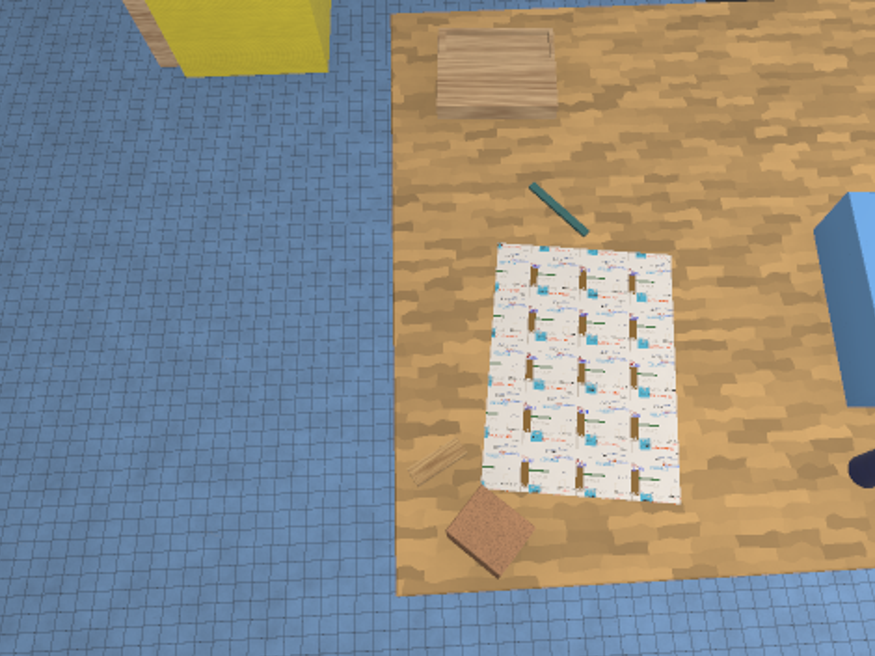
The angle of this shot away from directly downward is 23 degrees.
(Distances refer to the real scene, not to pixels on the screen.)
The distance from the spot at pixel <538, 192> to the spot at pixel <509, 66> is 189 mm.
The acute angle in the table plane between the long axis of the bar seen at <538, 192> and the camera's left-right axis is 49 degrees.
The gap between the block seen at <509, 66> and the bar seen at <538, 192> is 102 mm.
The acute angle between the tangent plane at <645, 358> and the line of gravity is 90 degrees.
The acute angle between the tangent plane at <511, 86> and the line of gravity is 90 degrees.
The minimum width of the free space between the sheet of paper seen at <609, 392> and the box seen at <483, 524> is 7 mm.
